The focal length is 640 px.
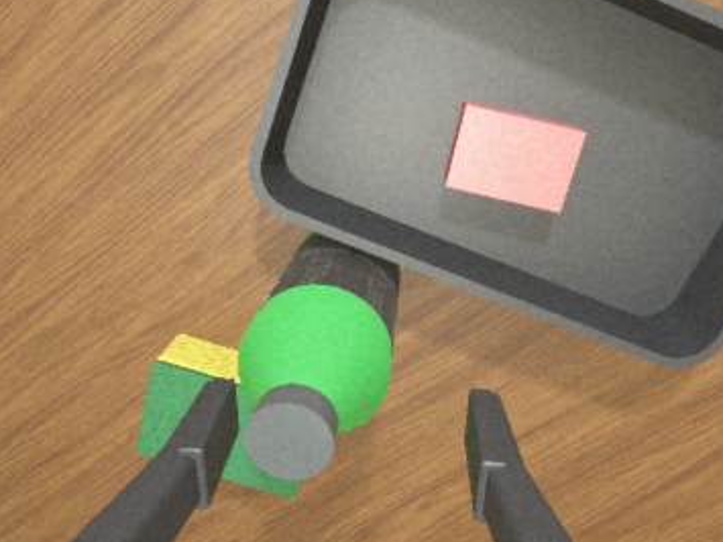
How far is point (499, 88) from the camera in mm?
319

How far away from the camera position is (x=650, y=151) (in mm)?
322

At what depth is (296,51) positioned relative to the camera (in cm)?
27.7

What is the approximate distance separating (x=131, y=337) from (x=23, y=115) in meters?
0.135

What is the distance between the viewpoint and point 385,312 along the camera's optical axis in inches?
10.84

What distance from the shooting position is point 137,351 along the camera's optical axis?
0.392 meters

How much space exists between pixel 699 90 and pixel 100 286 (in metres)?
0.340

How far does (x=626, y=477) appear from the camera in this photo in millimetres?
390

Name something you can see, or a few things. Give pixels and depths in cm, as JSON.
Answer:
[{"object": "bottle", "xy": [318, 355], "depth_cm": 22.9}, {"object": "bin", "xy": [563, 47], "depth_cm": 31.0}, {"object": "block", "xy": [512, 155], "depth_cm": 30.3}]

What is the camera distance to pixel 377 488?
40.9 cm

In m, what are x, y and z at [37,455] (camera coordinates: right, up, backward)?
(-0.214, -0.122, -0.425)

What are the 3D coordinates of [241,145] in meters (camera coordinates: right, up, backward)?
(-0.063, 0.066, -0.344)

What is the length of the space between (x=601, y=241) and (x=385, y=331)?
148mm

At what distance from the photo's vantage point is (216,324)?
381mm
